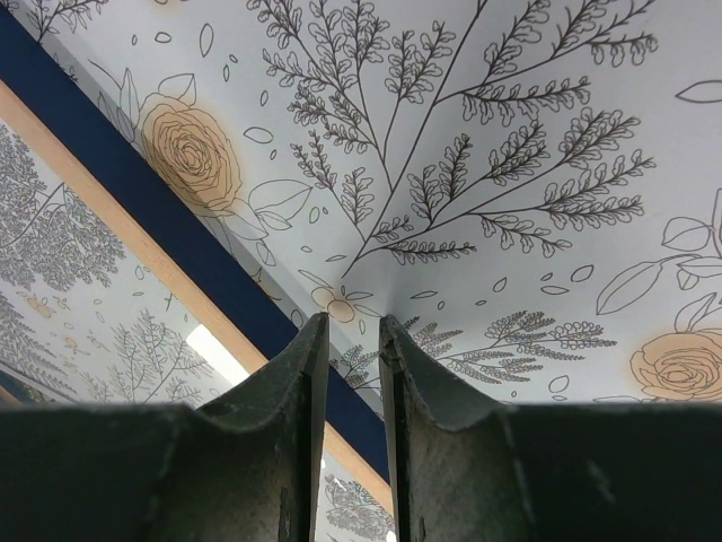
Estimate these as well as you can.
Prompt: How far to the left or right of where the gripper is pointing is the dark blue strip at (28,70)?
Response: 10.3 cm left.

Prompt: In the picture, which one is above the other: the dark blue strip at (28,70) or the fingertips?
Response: The dark blue strip at (28,70).

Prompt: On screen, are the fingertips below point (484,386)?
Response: No.

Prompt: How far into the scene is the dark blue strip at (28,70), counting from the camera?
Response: 14.0 cm.

